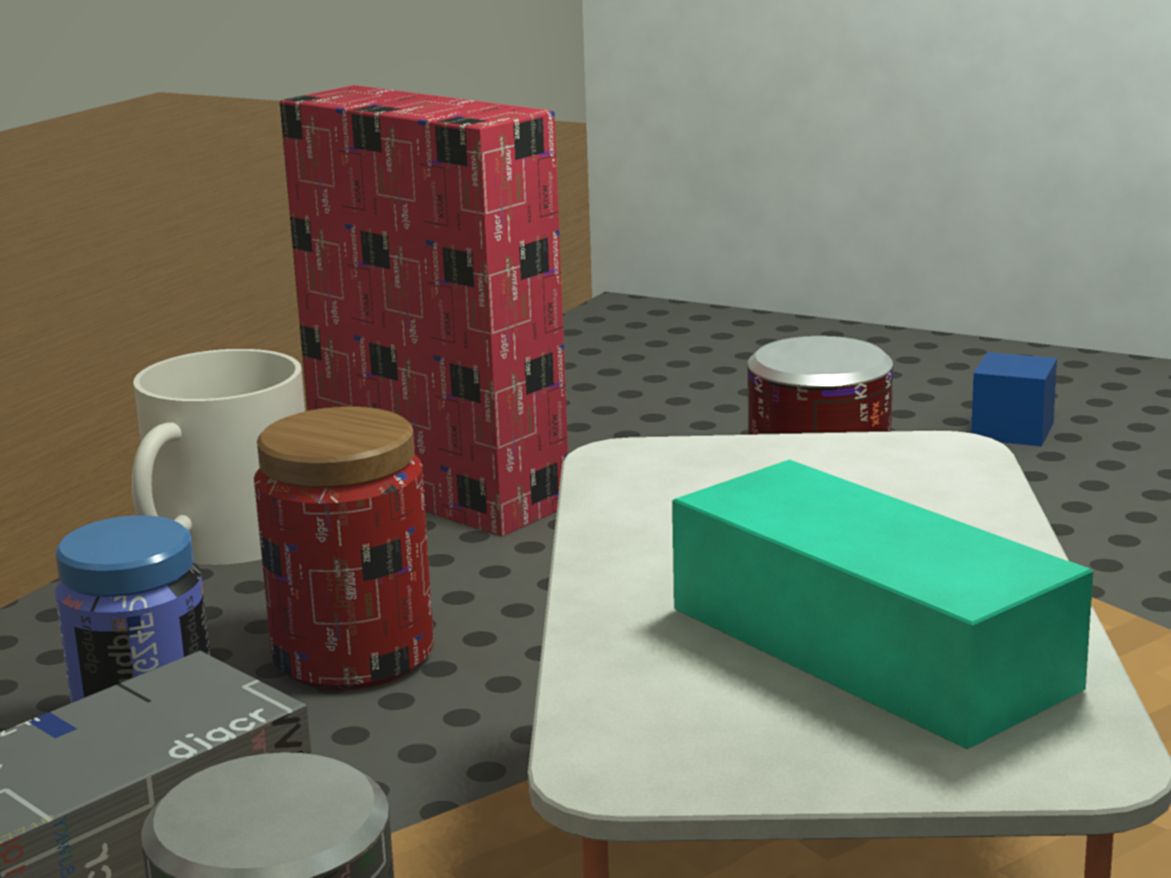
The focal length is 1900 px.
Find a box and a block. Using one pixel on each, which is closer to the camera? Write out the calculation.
Box: pixel (435, 286), depth ≈ 102.2 cm
Block: pixel (884, 598), depth ≈ 55.1 cm
Compare the depths: 55.1 < 102.2
Closer: block
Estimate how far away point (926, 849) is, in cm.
73.7
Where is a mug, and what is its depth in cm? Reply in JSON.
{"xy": [210, 443], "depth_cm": 99.8}
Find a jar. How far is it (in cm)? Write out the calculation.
Position in the image: (127, 601)
Opposite edges: (59, 615), (203, 594)
Size in the image = √((203 - 59)² + (615 - 594)²) = 146 px
True size ≈ 6.0 cm
Depth = focal length × true size / size in the image = 1900 × 6.0 / 146 = 78.1 cm
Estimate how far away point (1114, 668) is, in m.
0.583
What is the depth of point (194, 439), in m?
0.998
